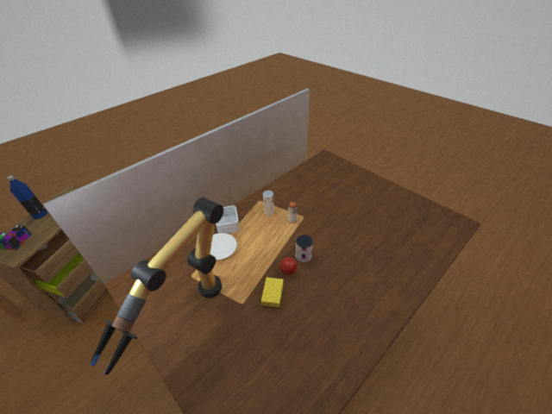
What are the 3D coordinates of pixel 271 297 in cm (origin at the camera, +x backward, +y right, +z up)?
(-118.1, -1.9, -35.7)

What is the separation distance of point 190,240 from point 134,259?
72.0 centimetres

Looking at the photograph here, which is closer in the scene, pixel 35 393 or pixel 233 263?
pixel 233 263

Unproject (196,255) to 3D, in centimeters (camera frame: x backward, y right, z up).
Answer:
(-110.2, -29.5, -18.0)

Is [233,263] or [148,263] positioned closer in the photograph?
[148,263]

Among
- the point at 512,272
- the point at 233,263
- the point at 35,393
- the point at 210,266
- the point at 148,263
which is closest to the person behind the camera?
the point at 148,263

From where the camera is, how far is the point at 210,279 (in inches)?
46.42

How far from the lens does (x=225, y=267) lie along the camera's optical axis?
4.393ft

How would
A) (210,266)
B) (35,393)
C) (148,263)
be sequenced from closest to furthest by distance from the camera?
1. (148,263)
2. (210,266)
3. (35,393)

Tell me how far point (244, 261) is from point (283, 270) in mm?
198

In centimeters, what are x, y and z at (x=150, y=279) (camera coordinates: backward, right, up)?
(-92.7, -39.0, -22.7)

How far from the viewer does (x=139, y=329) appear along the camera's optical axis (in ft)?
3.753

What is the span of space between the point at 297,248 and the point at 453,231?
78.4cm

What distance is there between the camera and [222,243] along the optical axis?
1438mm

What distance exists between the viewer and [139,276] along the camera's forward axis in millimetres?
939

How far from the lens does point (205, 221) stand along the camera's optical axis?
1.030m

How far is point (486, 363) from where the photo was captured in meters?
1.838

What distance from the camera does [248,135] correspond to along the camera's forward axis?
5.583ft

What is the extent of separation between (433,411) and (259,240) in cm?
139.1

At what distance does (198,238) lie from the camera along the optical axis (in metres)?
1.075

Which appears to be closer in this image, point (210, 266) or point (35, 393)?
point (210, 266)

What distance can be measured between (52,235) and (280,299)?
5.078 feet

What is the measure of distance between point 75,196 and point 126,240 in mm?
344
